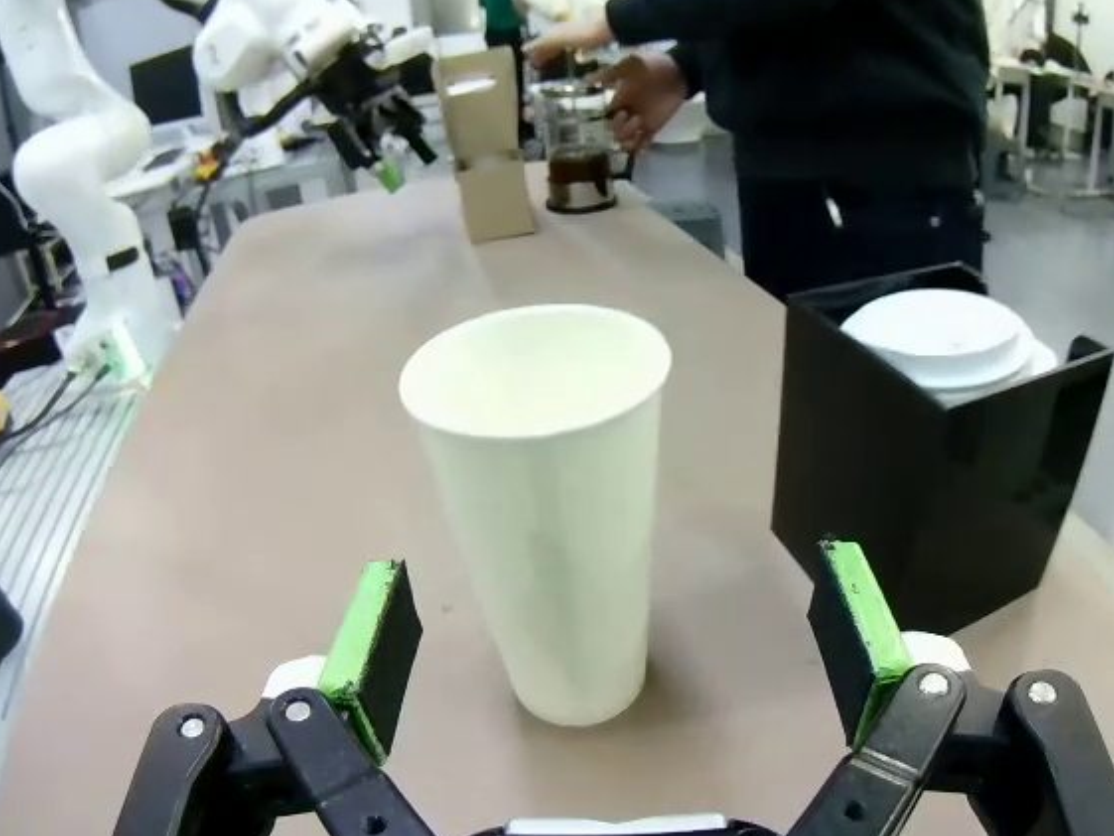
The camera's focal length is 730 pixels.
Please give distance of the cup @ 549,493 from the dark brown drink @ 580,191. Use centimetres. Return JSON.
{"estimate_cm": 78.1}
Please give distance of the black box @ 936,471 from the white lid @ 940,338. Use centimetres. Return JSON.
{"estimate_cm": 5.9}
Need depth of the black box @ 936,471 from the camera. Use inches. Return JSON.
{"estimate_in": 9.7}
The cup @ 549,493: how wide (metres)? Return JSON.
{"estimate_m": 0.073}
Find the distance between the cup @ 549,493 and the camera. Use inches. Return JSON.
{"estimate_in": 8.2}
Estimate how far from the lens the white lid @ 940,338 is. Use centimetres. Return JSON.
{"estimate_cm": 27.1}
